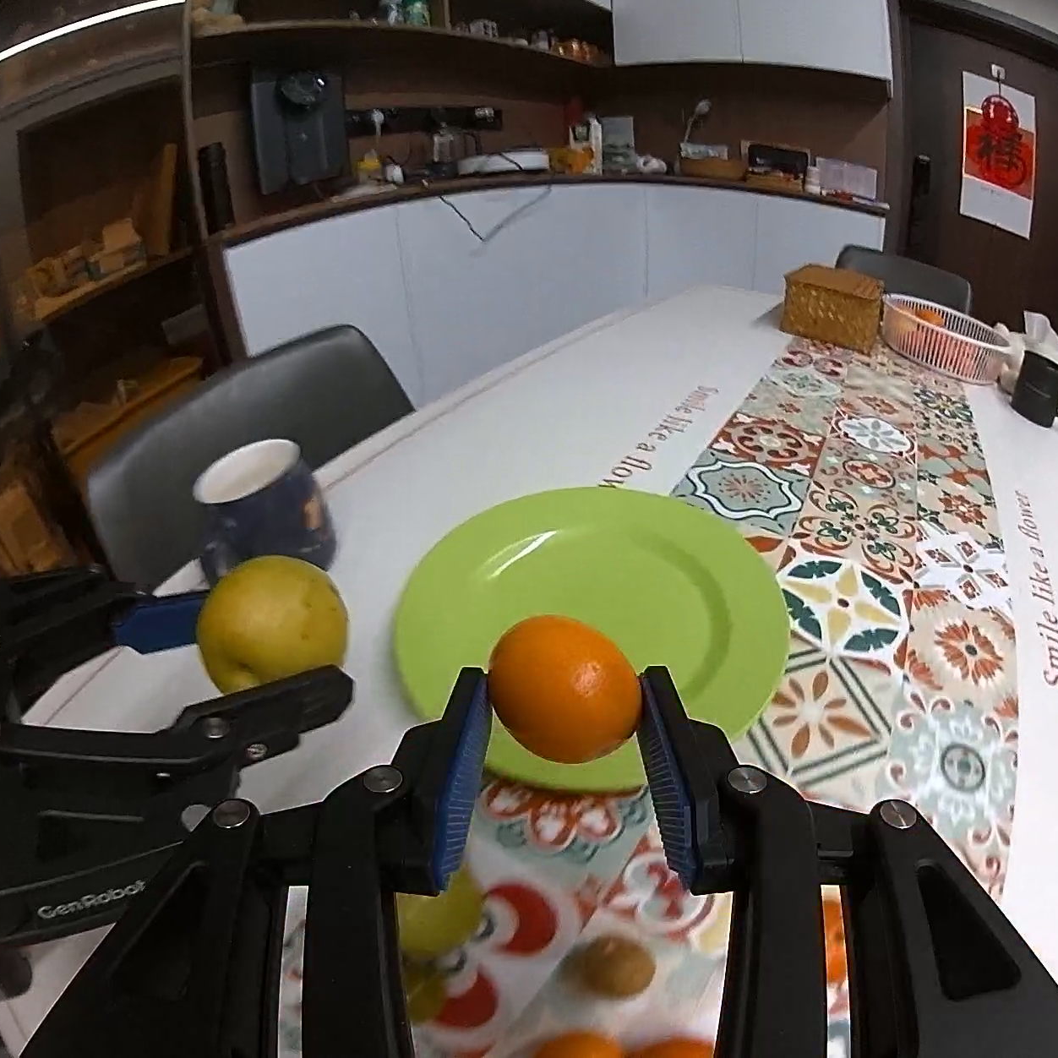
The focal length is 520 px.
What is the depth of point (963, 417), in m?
0.520
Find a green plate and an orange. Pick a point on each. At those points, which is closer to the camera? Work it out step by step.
Green plate: pixel (656, 571), depth ~ 32.2 cm
Orange: pixel (562, 685), depth ~ 10.3 cm
Compare the depths: 10.3 < 32.2
Closer: orange
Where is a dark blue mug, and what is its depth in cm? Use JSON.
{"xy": [261, 499], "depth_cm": 27.8}
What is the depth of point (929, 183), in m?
1.307
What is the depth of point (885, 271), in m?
0.955
